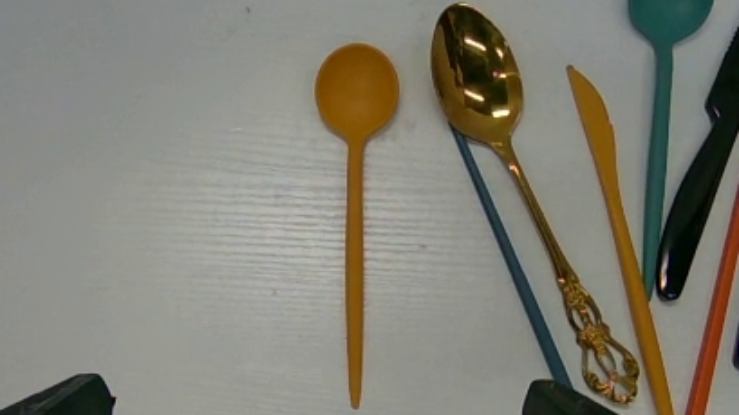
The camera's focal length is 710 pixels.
Q: If the picture were rotated 270 degrees clockwise, would the gold spoon at pixel (503, 121) appear above or below the orange spoon at pixel (353, 193)?
A: above
Q: To move the view from the orange spoon at pixel (353, 193) over to the gold spoon at pixel (503, 121), should the camera pan left or right?
A: right
